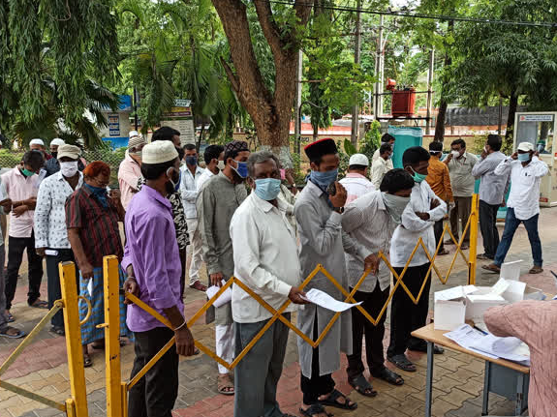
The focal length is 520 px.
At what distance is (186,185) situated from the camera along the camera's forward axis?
763 centimetres

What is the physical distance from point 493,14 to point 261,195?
542 inches

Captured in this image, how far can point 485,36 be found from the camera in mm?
14695

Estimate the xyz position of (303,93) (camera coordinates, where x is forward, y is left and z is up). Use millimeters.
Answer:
(28157, -1370, 6215)

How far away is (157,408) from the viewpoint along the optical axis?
3497mm

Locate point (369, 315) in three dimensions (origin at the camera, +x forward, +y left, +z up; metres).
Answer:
(4.57, -0.81, -0.95)

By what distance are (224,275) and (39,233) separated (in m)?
2.27

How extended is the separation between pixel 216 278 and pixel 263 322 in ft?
3.79

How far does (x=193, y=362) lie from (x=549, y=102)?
13.4 m

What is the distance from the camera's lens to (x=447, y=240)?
10186 millimetres

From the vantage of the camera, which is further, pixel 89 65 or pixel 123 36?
pixel 123 36

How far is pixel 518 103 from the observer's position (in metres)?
18.6

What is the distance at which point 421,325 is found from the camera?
209 inches

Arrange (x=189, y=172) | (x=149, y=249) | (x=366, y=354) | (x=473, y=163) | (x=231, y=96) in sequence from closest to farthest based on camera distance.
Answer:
(x=149, y=249)
(x=366, y=354)
(x=189, y=172)
(x=473, y=163)
(x=231, y=96)

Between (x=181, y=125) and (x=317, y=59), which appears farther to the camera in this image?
(x=181, y=125)

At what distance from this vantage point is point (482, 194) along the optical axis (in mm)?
9016

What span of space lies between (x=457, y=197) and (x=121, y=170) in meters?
6.43

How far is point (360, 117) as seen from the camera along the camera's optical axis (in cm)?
2425

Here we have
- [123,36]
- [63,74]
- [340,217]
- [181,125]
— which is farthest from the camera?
[123,36]

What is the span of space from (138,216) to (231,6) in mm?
7290

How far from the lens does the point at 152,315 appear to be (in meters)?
3.44

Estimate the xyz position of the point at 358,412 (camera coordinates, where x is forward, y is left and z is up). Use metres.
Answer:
(4.34, -0.68, -1.72)

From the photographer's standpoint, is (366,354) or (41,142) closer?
(366,354)
